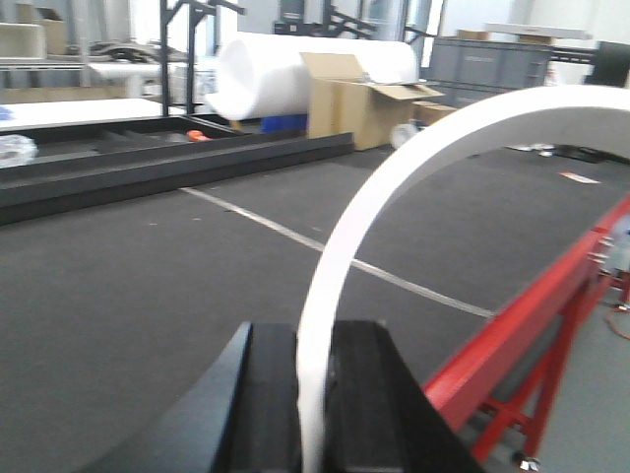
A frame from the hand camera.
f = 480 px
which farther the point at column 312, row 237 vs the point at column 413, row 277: the point at column 312, row 237
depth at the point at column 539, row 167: 185.3 cm
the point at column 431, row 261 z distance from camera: 100.3 cm
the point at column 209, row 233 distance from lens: 106.7 cm
